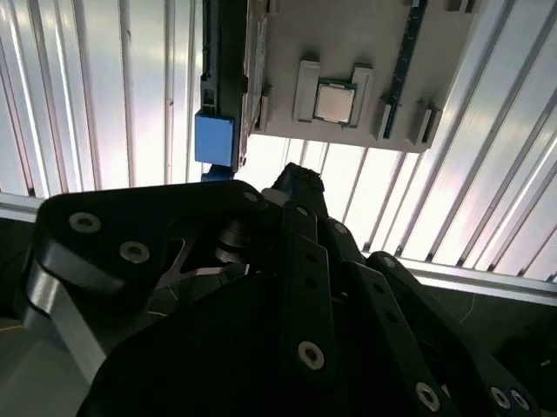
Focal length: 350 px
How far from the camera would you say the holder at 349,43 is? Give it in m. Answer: 0.294
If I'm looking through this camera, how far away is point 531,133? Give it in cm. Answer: 33.6
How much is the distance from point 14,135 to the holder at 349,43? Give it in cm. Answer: 35.2
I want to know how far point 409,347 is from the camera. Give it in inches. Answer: 3.1
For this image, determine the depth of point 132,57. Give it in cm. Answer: 31.6
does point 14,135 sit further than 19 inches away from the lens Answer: no
